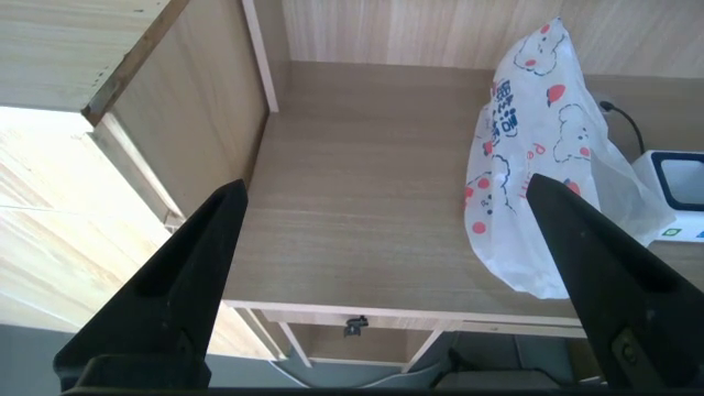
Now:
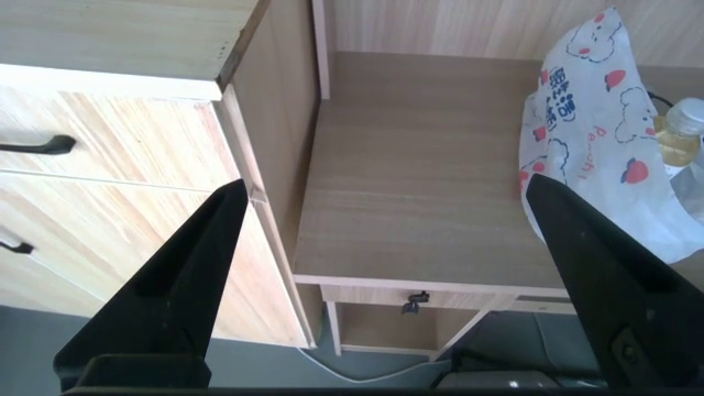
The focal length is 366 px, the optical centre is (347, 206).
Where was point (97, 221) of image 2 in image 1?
[20, 244]
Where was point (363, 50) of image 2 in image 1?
[318, 59]
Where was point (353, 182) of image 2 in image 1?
[294, 199]
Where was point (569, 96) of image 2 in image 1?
[512, 110]
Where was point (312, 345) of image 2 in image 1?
[282, 357]
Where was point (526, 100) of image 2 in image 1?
[481, 111]
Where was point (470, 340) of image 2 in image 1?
[443, 350]
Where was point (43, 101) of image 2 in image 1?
out of view
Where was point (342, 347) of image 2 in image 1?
[310, 359]
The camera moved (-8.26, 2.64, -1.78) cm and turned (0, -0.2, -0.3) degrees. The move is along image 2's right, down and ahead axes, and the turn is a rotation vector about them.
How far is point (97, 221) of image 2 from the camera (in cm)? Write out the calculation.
Match in image 1: (20, 244)
Lens distortion: small
Without the rotation = (20, 244) rotated by (0, 0.2, 0.3) degrees = (22, 242)
Disparity in x = 22 - 97 = -75 px
Pixels from centre = 22 - 347 = -325 px
Depth = (focal length · move right - pixels from centre · move ahead) / disparity = (366 · (-8.26) - (-325) · (-1.78)) / (-75) = (-3023.16 - 578.5) / (-75) = -3601.66 / (-75) = 48.0 cm
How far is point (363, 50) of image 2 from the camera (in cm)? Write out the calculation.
Match in image 1: (318, 59)
Lens distortion: small
Without the rotation = (318, 59) rotated by (0, 0.2, 0.3) degrees = (320, 59)
Disparity in x = 320 - 363 = -43 px
Pixels from centre = 320 - 347 = -27 px
Depth = (focal length · move right - pixels from centre · move ahead) / disparity = (366 · (-8.26) - (-27) · (-1.78)) / (-43) = (-3023.16 - 48.06) / (-43) = -3071.22 / (-43) = 71.4 cm
